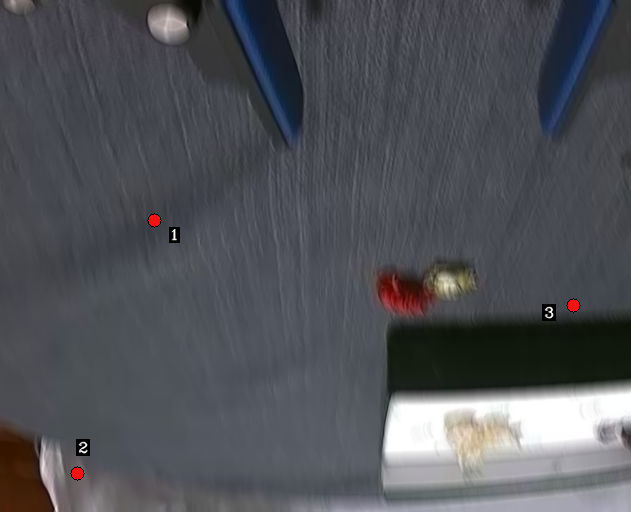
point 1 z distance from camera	21.2 cm
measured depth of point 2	62.7 cm
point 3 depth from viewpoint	24.5 cm
